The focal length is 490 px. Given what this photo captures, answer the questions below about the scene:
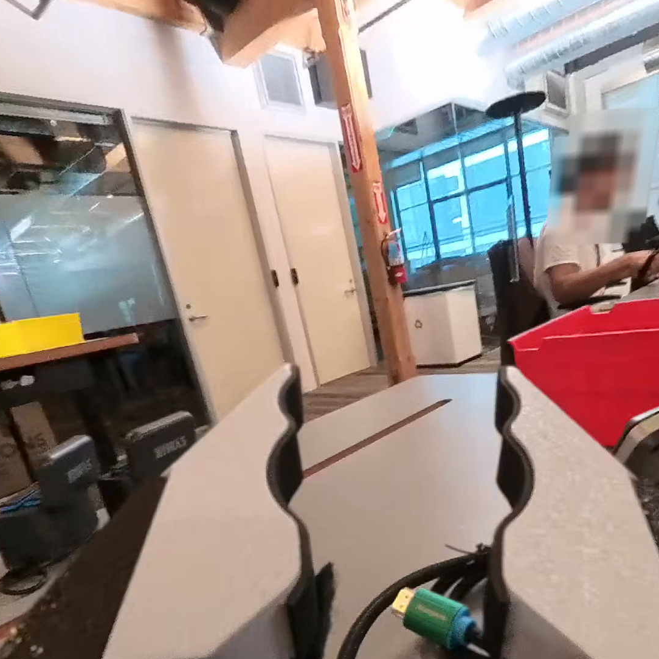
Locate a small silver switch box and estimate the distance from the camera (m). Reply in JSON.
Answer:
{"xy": [653, 437], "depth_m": 0.224}

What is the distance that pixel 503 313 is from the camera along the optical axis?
6.892 ft

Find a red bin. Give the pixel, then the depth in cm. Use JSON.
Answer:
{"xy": [638, 389], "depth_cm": 35.5}

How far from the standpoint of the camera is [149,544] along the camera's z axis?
7.7 cm

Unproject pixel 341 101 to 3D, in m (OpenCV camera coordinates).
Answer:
(0.158, -1.569, 3.939)

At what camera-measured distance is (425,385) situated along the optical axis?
0.804 metres

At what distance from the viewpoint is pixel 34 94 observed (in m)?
3.809

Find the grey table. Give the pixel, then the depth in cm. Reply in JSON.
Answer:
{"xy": [372, 516], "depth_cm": 36.3}

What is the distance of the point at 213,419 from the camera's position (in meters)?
4.237

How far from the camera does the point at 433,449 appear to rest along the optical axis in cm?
48.4

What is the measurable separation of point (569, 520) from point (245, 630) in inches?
2.10

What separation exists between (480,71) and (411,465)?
5.552m

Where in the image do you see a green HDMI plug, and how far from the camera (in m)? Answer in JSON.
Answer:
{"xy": [428, 617], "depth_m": 0.193}

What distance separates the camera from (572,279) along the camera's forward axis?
1.921 metres

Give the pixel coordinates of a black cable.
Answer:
(353, 648)

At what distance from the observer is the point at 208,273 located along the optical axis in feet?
14.798

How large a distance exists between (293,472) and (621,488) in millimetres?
64

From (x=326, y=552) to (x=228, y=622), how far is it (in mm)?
288

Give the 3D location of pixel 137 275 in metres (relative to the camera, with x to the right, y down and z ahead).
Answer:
(-1.390, -0.322, 4.114)
